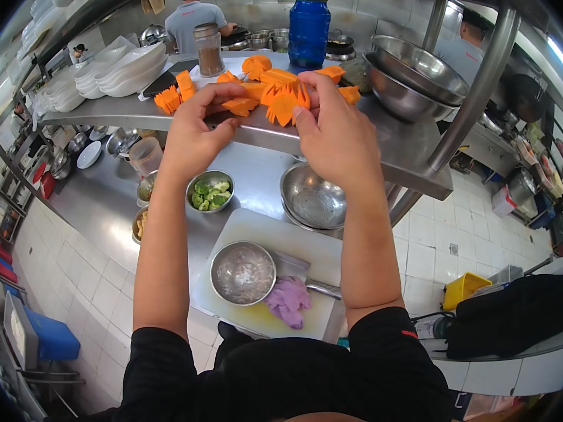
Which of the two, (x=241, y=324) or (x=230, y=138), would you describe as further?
(x=241, y=324)

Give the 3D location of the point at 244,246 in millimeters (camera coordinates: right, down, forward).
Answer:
(-102, 97, 580)

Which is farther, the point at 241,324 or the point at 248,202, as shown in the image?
the point at 248,202

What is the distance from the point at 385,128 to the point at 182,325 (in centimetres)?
41.8

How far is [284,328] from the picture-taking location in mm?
530

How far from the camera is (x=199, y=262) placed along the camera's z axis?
624 mm

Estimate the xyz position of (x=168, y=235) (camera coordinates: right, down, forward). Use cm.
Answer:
(-13.6, 2.9, 23.4)

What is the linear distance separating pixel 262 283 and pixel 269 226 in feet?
0.567

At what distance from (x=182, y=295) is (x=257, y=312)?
31.8cm

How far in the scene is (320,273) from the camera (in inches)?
22.66

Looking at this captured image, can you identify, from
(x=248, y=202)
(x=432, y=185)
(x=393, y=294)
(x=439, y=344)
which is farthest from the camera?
(x=439, y=344)

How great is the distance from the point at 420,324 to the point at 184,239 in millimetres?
1446

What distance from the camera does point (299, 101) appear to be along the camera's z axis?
220 mm

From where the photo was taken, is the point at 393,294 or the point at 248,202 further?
the point at 248,202

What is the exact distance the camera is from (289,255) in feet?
2.066

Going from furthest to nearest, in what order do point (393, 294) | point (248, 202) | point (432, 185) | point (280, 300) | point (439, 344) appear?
1. point (439, 344)
2. point (248, 202)
3. point (280, 300)
4. point (393, 294)
5. point (432, 185)

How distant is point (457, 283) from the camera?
1150 mm

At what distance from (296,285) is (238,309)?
0.574 feet

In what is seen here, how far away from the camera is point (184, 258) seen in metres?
0.276

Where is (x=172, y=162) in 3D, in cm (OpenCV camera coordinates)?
(-12.2, -5.4, 21.6)

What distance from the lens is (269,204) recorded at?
30.18 inches

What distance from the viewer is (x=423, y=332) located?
0.919m

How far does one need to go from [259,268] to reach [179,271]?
1.195ft
